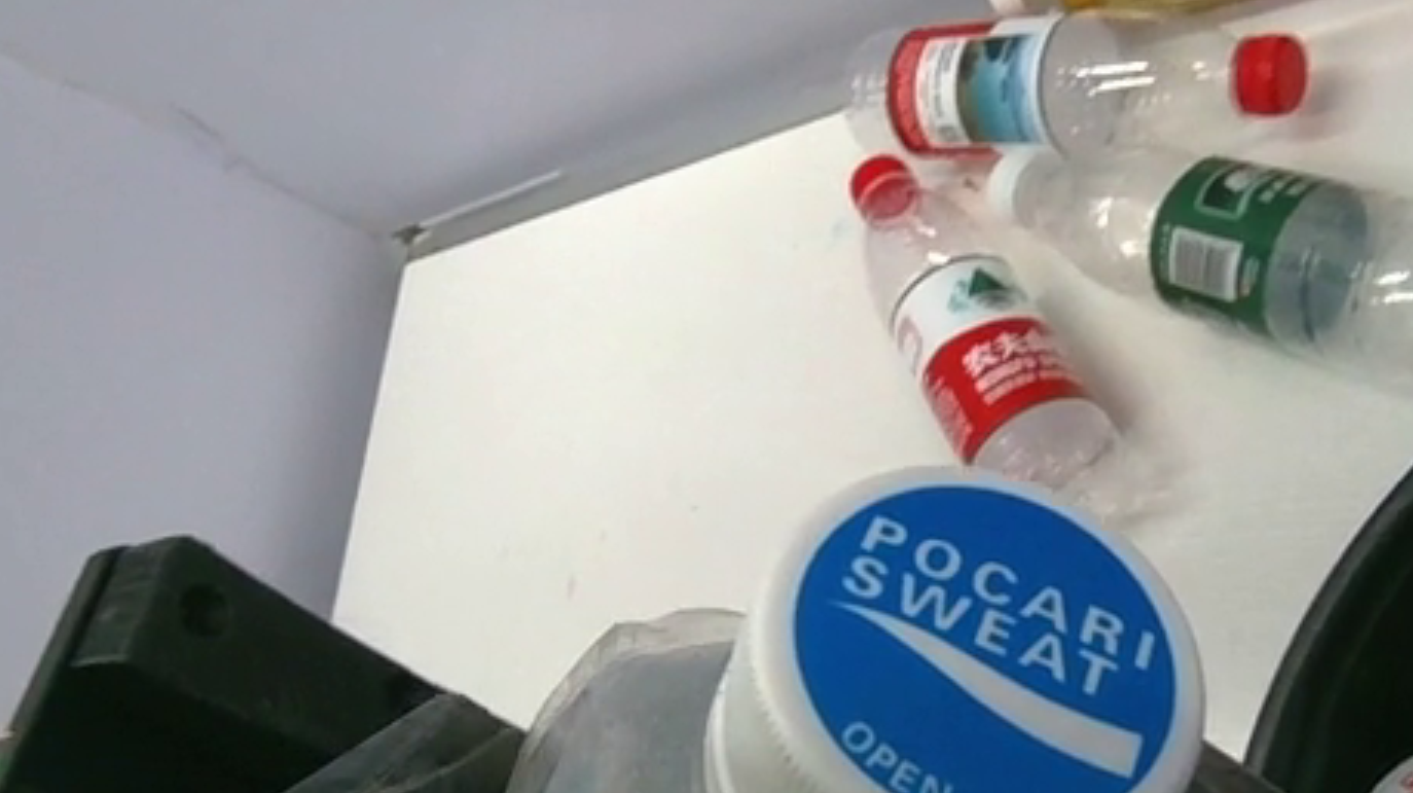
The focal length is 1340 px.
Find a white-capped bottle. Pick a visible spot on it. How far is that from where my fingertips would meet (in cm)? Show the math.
Where the fingertips would meet: pixel (797, 713), depth ~ 14.9 cm
White-capped bottle: pixel (1343, 269), depth ~ 46.4 cm
Ahead = object depth - fingertip depth = 46.4 - 14.9 = 31.5 cm
Right of the fingertips ~ 18.6 cm
Down from the fingertips ~ -11.6 cm
Straight-line distance = sqrt(ahead**2 + right**2 + down**2) = sqrt(31.5**2 + 18.6**2 + (-11.6)**2) = 38.4 cm
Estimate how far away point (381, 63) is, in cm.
83.3
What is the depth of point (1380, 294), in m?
0.455
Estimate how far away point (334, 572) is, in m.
1.001
